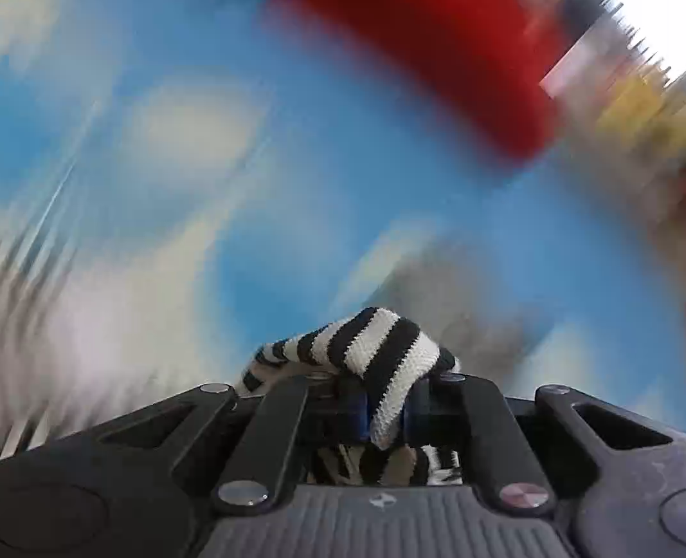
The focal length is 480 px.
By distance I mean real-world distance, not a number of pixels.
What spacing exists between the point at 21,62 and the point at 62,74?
0.159 ft

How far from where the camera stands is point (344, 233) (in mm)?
529

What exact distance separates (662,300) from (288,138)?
116.3 cm

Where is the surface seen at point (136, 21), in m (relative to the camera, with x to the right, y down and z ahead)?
(-0.253, -0.296, 0.480)

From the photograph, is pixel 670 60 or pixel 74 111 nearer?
pixel 74 111

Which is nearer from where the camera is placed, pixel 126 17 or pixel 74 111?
pixel 74 111

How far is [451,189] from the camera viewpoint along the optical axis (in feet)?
2.366

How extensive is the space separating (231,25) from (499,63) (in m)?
0.440

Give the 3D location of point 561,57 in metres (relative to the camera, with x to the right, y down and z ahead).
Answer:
(0.399, -0.406, 0.764)

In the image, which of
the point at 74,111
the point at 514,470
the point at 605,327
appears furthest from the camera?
the point at 605,327

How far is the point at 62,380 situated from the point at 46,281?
7.4 centimetres

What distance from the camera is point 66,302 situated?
313 millimetres

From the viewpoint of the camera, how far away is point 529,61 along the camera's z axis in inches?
27.72

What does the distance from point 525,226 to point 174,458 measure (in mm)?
835

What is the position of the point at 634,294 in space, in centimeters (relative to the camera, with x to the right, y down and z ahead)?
(70.1, 4.9, 102.4)

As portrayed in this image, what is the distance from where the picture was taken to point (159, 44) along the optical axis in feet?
1.601

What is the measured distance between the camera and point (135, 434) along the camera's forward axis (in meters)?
0.082

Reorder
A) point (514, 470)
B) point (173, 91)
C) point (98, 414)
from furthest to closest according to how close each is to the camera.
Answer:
point (173, 91) → point (98, 414) → point (514, 470)

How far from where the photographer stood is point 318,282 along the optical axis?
474 millimetres

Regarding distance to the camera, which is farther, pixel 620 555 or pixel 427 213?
pixel 427 213

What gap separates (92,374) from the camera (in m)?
0.304

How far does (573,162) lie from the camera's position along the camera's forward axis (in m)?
1.202

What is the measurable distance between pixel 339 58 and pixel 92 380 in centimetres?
60.6
